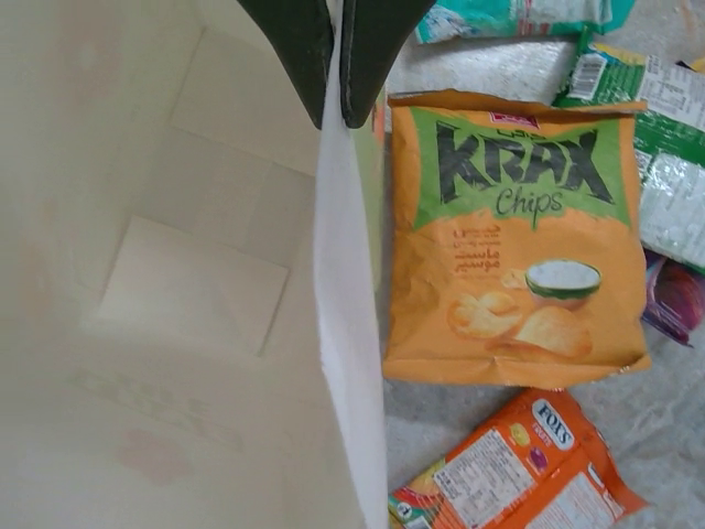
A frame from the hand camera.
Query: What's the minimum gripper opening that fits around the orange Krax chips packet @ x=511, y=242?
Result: 6 inches
